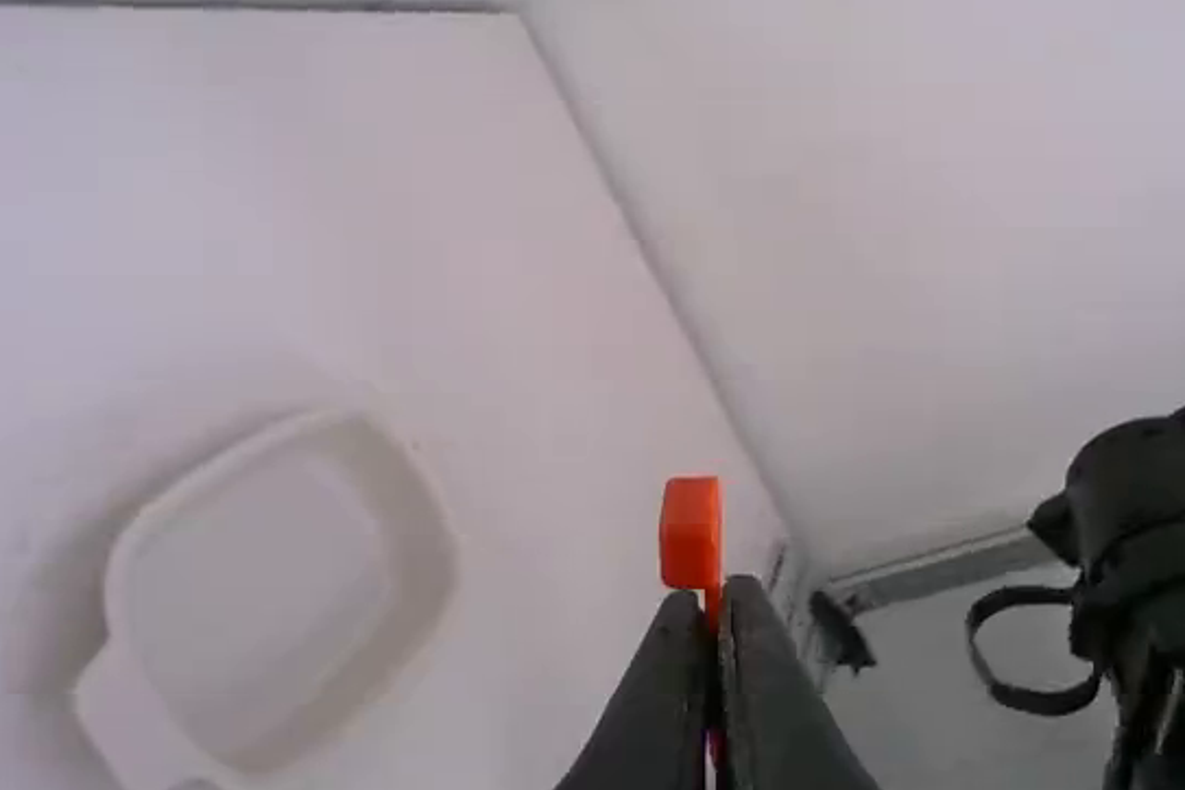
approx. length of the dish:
210 millimeters.
